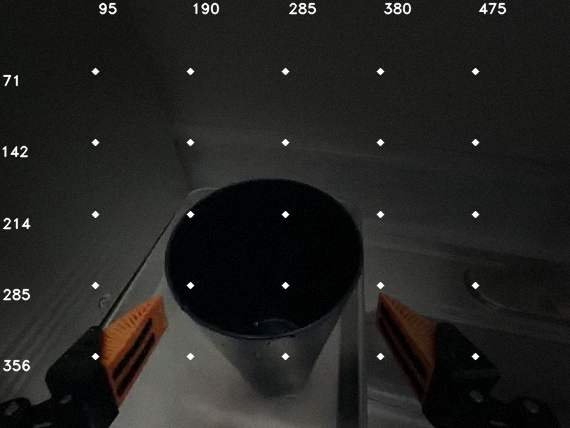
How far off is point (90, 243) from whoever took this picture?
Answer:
209 mm
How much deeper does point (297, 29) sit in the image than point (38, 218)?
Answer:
109 mm
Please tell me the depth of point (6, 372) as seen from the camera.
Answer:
148 mm
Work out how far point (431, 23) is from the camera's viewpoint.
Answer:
252 mm
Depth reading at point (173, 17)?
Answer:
287 mm
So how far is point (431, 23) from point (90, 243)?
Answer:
346 mm
